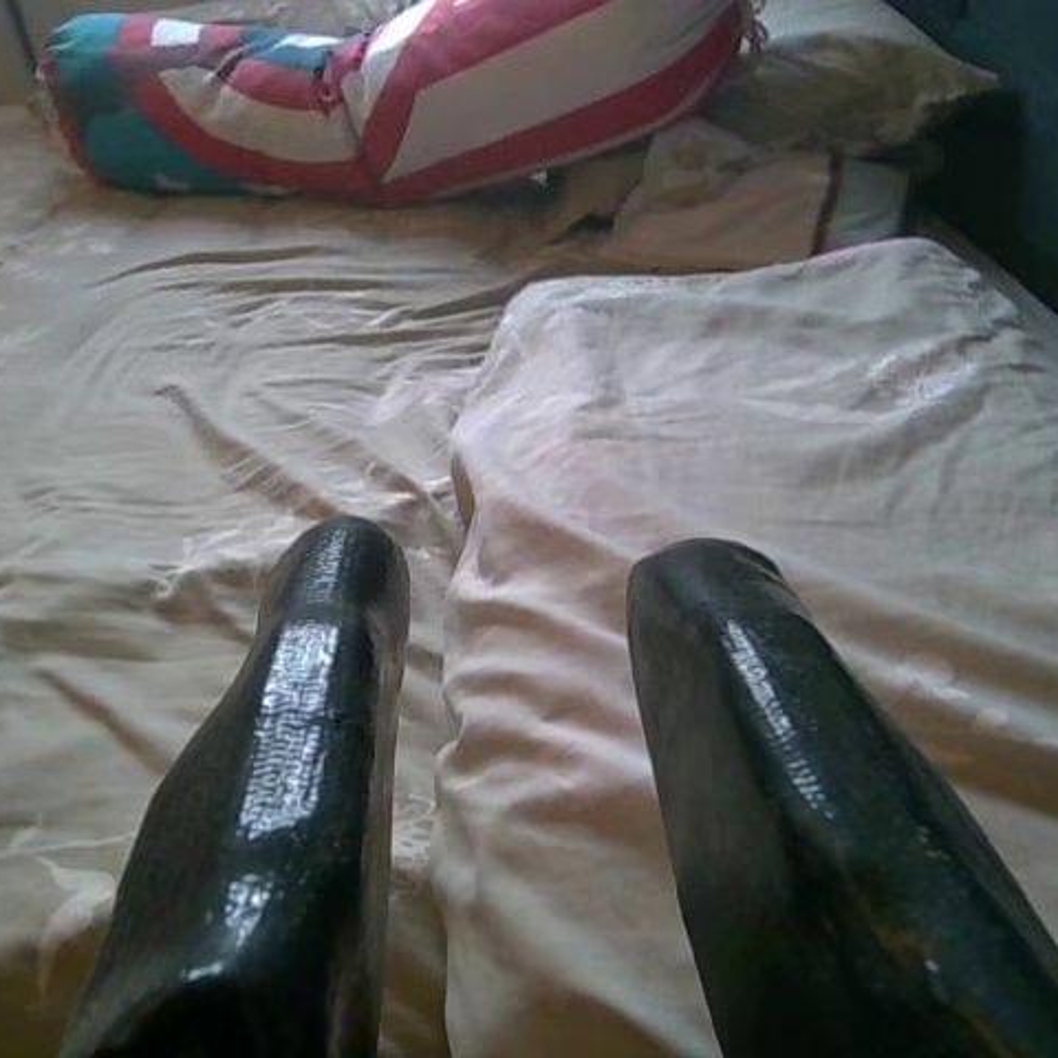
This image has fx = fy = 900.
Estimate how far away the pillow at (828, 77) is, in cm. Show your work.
Real span ≈ 23.2 cm
Edge pixels: (730, 77), (992, 77)
Span in pixels = 992 - 730 = 262 px
Depth = focal length × real span / span in pixels = 900 × 23.2 / 262 = 79.7 cm
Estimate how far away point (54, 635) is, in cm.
51.4
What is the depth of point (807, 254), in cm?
81.8
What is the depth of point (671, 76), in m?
0.779
